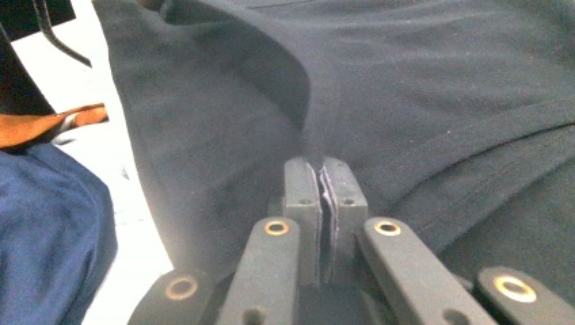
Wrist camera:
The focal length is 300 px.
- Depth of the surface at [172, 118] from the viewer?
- 18.2cm
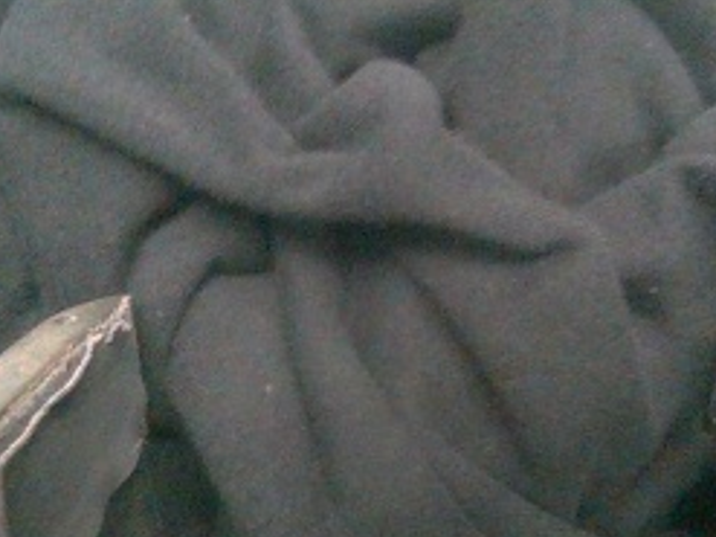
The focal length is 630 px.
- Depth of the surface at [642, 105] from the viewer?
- 13.1cm
